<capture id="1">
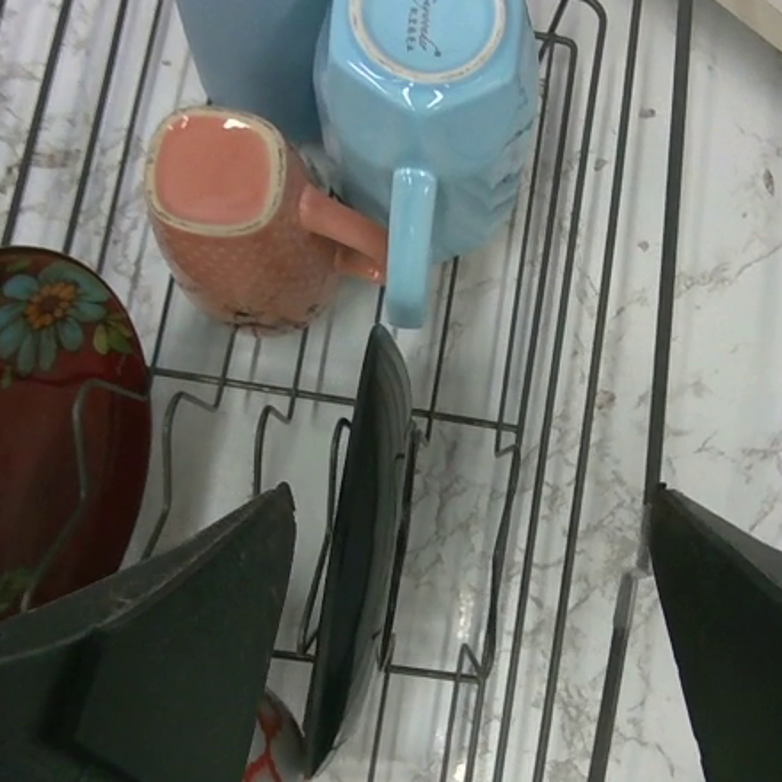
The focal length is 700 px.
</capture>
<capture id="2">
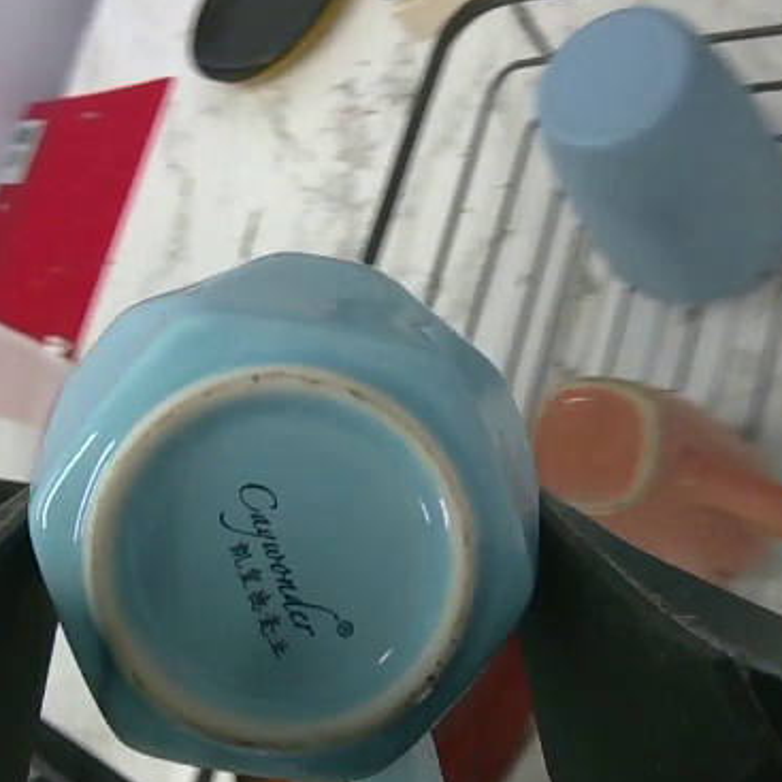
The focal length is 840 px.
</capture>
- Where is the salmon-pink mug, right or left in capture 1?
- Left.
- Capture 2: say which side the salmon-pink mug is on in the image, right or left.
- Right.
